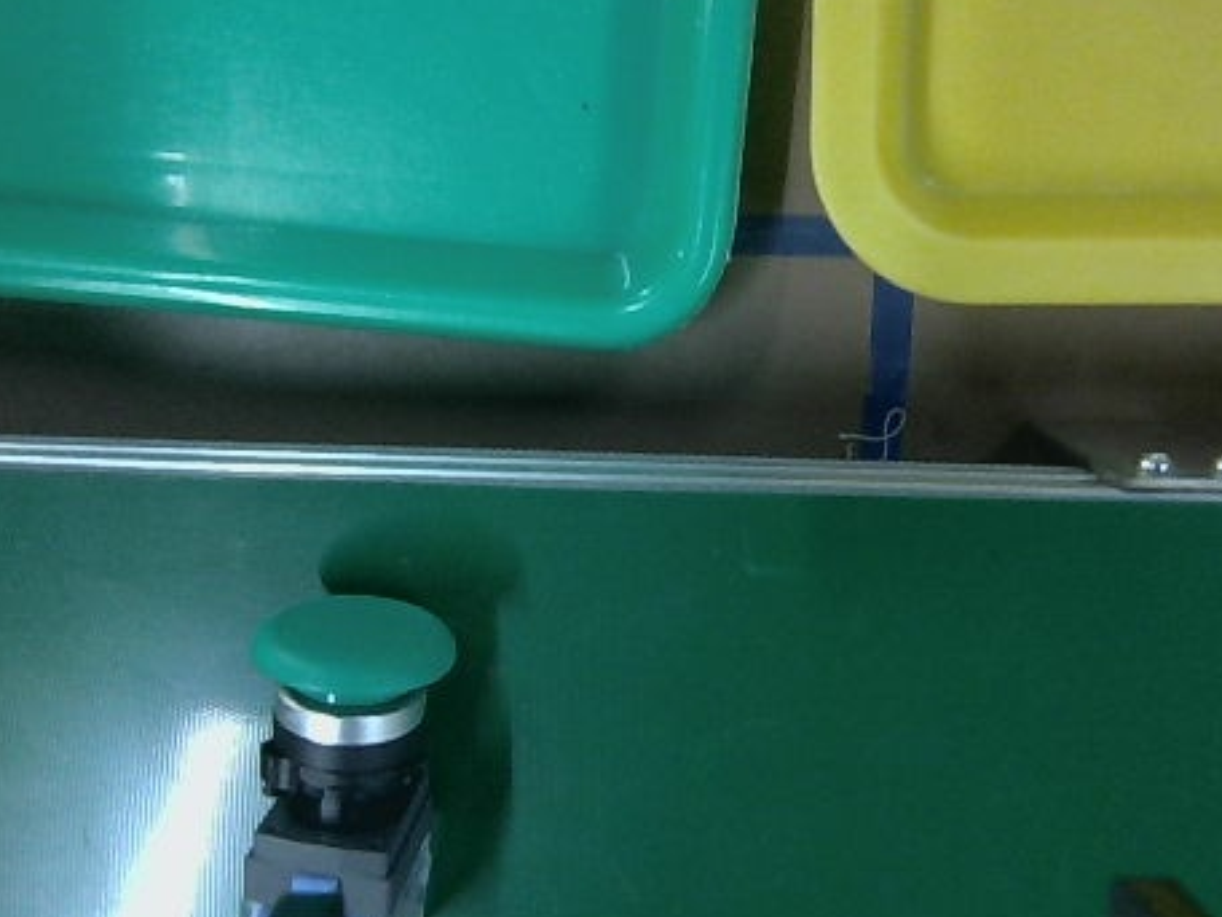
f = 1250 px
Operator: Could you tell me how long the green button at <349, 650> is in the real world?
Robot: 0.038m
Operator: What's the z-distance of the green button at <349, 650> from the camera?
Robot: 0.237m
